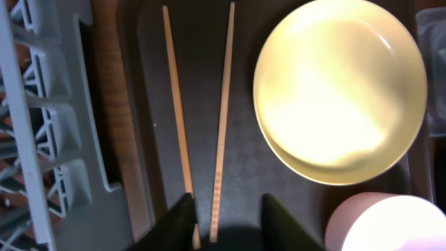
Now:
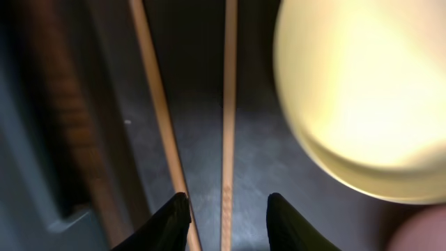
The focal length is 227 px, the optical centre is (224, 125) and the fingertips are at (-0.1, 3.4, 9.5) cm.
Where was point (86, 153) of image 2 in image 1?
[123, 145]
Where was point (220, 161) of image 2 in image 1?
[215, 153]
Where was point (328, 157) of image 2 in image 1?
[286, 156]
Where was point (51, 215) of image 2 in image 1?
[104, 179]
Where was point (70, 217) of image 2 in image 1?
[112, 185]
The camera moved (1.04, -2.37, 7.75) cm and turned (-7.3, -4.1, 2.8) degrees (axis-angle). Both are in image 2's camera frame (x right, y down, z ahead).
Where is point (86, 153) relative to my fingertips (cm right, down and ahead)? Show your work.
In image 1: (123, 145)
Lens distortion: small
With the camera's turn undone = (123, 145) rotated by (7.3, 4.1, -2.8) degrees = (143, 120)
Parallax in x = 143 - 86 = 57 px
Pixels from centre = 143 - 224 = -81 px
Depth = (focal length * move right - pixels from centre * move ahead) / parallax = (227 * 1.04 - (-81) * 7.75) / 57 = (236.08 - (-627.75)) / 57 = 863.83 / 57 = 15.2 cm
Right of the camera: about -9.4 cm
Down from the camera: about 1.8 cm
From the fingertips = (right, down, depth) - fingertips = (-9.4, 1.8, 15.2) - (-0.1, 3.4, 9.5) = (-9.3, -1.6, 5.7) cm
If I closed now, would that point be between the fingertips? no
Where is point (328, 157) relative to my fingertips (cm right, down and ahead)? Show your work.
In image 1: (286, 156)
Lens distortion: small
With the camera's turn undone = (286, 156) rotated by (7.3, 4.1, -2.8) degrees = (304, 124)
Parallax in y = 124 - 157 = -33 px
Pixels from centre = 124 - 125 = -1 px
Depth = (focal length * move down - pixels from centre * move ahead) / parallax = (227 * (-2.37) - (-1) * 7.75) / (-33) = (-537.99 - (-7.75)) / (-33) = -530.24 / (-33) = 16.1 cm
Right of the camera = (x - centre x) * depth / focal length = (328 - 224) * 16.1 / 227 = 7.4 cm
Down from the camera = (y - centre y) * depth / focal length = (157 - 125) * 16.1 / 227 = 2.3 cm
From the fingertips = (right, down, depth) - fingertips = (7.4, 2.3, 16.1) - (-0.1, 3.4, 9.5) = (7.5, -1.1, 6.6) cm
If I closed now, would that point be between the fingertips? no
